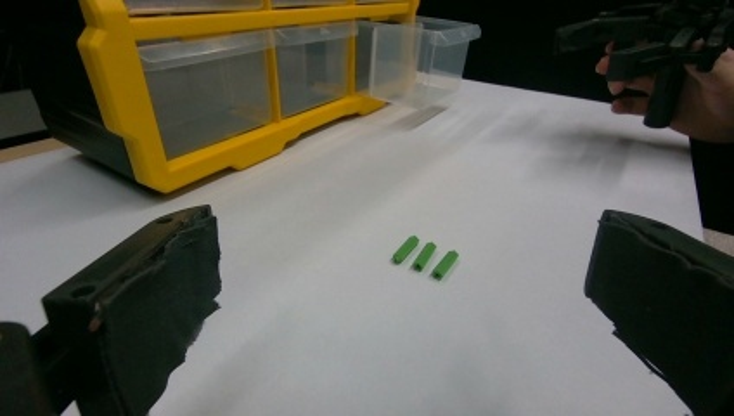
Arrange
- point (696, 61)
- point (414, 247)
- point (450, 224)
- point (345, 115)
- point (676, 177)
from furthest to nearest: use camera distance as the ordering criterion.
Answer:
point (345, 115)
point (676, 177)
point (696, 61)
point (450, 224)
point (414, 247)

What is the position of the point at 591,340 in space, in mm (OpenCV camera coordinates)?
(111, 65, 184)

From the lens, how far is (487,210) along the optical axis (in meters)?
0.28

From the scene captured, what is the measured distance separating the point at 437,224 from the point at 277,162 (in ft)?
0.53

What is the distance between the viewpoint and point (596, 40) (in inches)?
14.53

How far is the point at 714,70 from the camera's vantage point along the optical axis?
32.8cm

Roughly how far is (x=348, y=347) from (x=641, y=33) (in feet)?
1.30

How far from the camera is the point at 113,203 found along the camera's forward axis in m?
0.27

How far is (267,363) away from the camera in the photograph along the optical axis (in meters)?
0.17

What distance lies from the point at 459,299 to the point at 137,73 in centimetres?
23.5

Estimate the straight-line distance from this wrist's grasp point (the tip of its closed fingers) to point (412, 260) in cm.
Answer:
12.2

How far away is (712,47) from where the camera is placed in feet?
0.96

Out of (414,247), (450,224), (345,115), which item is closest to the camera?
(414,247)

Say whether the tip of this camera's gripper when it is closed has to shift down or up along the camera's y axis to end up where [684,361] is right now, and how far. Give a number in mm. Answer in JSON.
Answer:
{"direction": "down", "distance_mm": 20}

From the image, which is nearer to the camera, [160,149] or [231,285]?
[231,285]

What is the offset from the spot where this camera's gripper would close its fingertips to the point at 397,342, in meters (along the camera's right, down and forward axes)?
(0.005, 0.056, 0.065)

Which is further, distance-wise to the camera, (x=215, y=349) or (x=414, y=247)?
(x=414, y=247)

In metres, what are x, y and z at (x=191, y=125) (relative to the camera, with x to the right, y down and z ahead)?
(-0.133, -0.063, 0.284)

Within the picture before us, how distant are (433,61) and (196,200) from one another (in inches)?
10.56

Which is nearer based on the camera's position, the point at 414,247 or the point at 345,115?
the point at 414,247

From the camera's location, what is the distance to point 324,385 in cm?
15.9

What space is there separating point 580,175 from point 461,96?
264 mm

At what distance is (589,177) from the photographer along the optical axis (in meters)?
0.34

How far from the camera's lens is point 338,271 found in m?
0.22

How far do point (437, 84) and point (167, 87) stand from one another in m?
0.28

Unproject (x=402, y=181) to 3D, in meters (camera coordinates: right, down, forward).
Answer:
(0.030, -0.023, 0.320)

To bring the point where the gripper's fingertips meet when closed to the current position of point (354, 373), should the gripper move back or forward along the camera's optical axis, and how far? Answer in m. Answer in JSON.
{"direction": "forward", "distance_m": 0.050}
